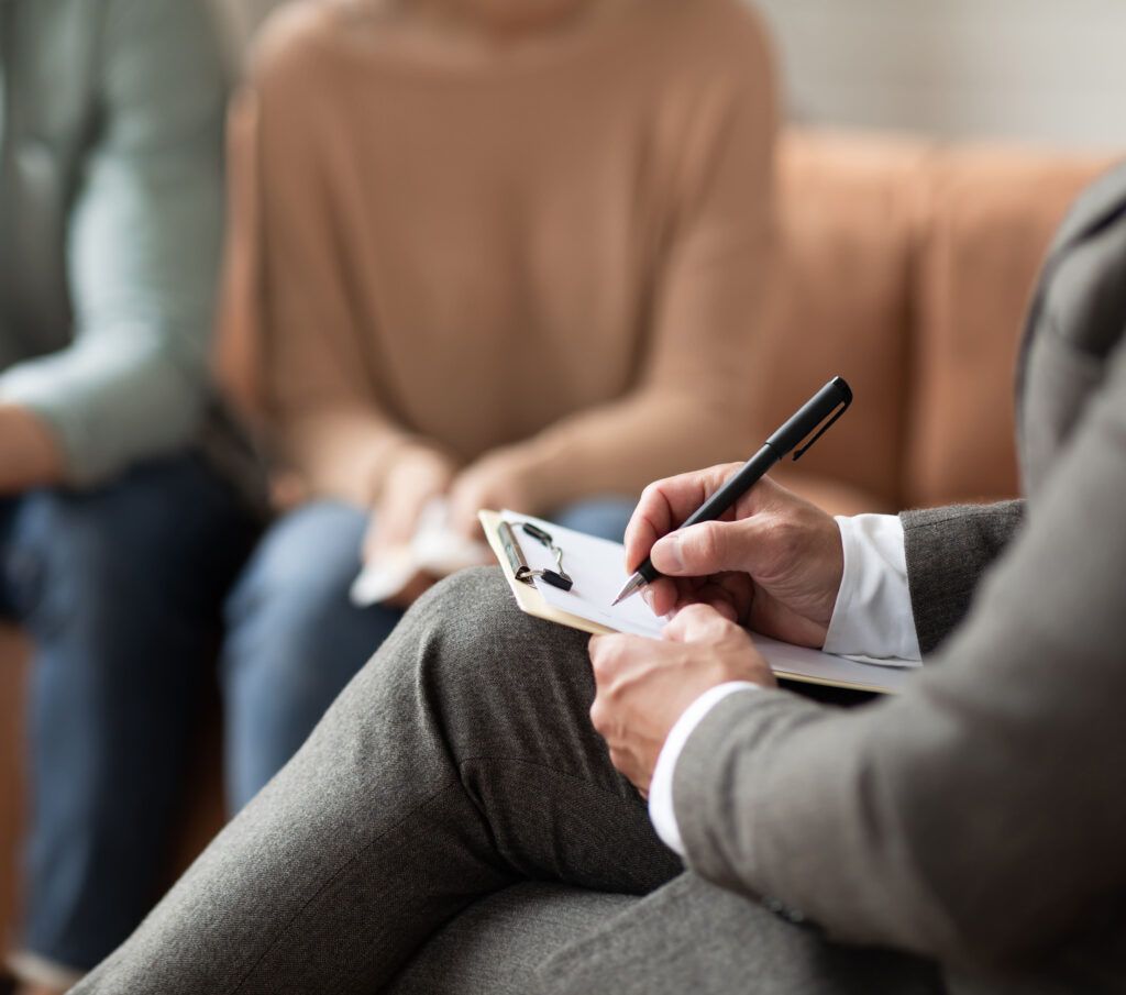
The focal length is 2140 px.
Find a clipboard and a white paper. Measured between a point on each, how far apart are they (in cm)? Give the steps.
Clipboard: at (771, 650), depth ≈ 115.2 cm
White paper: at (637, 616), depth ≈ 115.9 cm
Difference across the image ≈ 7.5 cm
Depth difference = 115.9 - 115.2 = 0.7 cm
Distance = sqrt(difference across the image^2 + depth difference^2) = sqrt(7.5^2 + 0.7^2) = 7.5 cm
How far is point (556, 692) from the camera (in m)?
1.157
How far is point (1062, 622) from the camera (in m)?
0.886
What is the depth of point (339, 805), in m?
1.155
